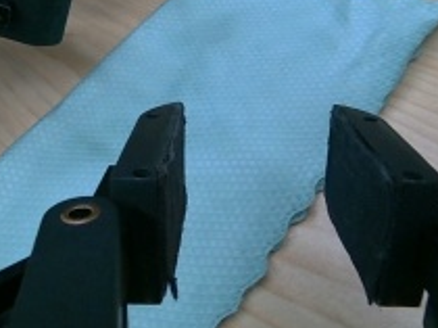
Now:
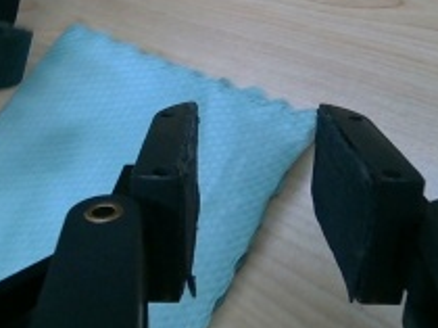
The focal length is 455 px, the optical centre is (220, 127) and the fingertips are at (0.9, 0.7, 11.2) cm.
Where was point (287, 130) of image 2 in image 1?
[423, 13]
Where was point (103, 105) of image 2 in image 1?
[255, 0]
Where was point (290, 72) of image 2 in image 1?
out of view
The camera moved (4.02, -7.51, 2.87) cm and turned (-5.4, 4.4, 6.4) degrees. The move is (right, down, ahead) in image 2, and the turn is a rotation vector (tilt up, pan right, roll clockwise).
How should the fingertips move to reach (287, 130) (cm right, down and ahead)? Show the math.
In image 1: (423, 13)
Lens distortion: small
Without the rotation = (423, 13) rotated by (5.4, -4.4, -6.4) degrees = (372, -50)
Shift in y = -50 - 130 = -180 px
Pixels from centre = -50 - 127 = -177 px
Depth = (focal length * move down - pixels from centre * move ahead) / shift = (455 * (-7.51) - (-177) * 2.87) / (-180) = (-3417.05 - (-507.99)) / (-180) = -2909.06 / (-180) = 16.2 cm
Right of the camera = (x - centre x) * depth / focal length = (287 - 220) * 16.2 / 455 = 2.4 cm
Down from the camera = (y - centre y) * depth / focal length = (130 - 127) * 16.2 / 455 = 0.1 cm
Offset = (right, down, depth) - fingertips = (2.4, 0.1, 16.2) - (0.9, 0.7, 11.2) = (1.5, -0.6, 5.0) cm
Between the fingers? no
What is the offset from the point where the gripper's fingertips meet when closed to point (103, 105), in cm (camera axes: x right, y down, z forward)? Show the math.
In image 1: (255, 0)
Lens distortion: small
Without the rotation = (255, 0) rotated by (5.4, -4.4, -6.4) degrees = (203, -49)
Shift in y = -49 - 105 = -154 px
Pixels from centre = -49 - 127 = -176 px
Depth = (focal length * move down - pixels from centre * move ahead) / shift = (455 * (-7.51) - (-176) * 2.87) / (-154) = (-3417.05 - (-505.12)) / (-154) = -2911.93 / (-154) = 18.9 cm
Right of the camera = (x - centre x) * depth / focal length = (103 - 220) * 18.9 / 455 = -4.9 cm
Down from the camera = (y - centre y) * depth / focal length = (105 - 127) * 18.9 / 455 = -0.9 cm
Offset = (right, down, depth) - fingertips = (-4.9, -0.9, 18.9) - (0.9, 0.7, 11.2) = (-5.8, -1.6, 7.7) cm
Between the fingers? no
